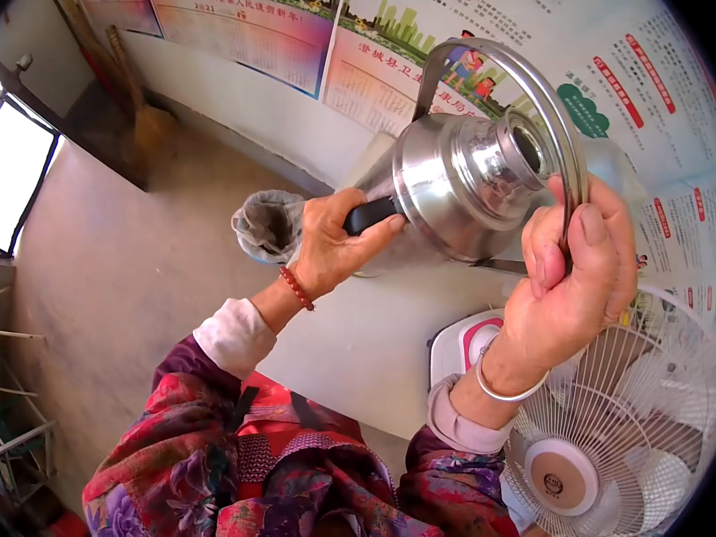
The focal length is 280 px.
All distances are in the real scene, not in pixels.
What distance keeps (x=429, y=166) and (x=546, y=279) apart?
0.415ft

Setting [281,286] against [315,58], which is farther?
[315,58]

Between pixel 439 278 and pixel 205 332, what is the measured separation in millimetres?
427

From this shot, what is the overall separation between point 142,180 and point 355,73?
1128 mm

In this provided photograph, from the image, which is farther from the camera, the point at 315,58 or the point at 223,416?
the point at 315,58

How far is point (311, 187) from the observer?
1138 millimetres

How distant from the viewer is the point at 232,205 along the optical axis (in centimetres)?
109.7

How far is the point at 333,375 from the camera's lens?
50.0cm

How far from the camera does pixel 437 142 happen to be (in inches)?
7.67

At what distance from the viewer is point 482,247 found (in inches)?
8.96

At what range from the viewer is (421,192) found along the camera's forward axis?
0.205 m

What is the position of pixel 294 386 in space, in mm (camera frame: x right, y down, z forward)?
(-120, 230, 490)

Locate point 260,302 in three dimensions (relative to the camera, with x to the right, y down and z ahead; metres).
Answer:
(-0.098, 0.034, 0.263)

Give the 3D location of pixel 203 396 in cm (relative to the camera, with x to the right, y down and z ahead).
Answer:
(-14.4, 12.3, 21.0)

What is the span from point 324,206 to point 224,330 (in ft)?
0.517

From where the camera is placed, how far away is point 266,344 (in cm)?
27.2

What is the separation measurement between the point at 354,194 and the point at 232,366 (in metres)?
0.207

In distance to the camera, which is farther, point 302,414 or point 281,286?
point 302,414

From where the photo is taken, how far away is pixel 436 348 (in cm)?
50.8

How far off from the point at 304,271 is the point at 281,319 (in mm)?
58

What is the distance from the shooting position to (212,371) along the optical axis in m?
0.232
